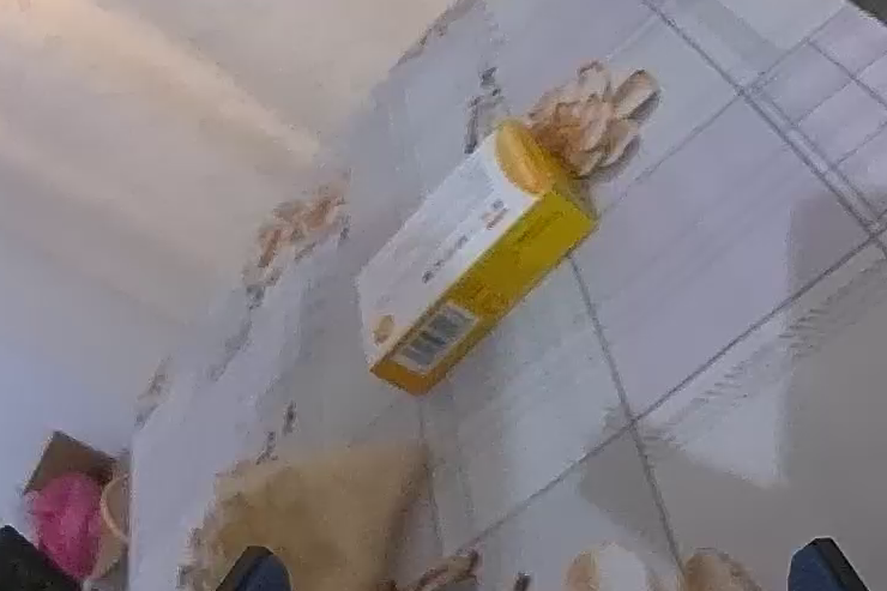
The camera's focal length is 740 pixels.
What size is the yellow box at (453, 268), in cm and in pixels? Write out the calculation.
True size: about 11.4 cm
Edges: (366, 354), (558, 165)
Apparent size = sqrt((558 - 366)^2 + (354 - 165)^2) = 269 px
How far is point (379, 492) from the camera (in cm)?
30.3
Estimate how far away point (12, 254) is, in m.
1.109
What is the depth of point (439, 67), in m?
0.488
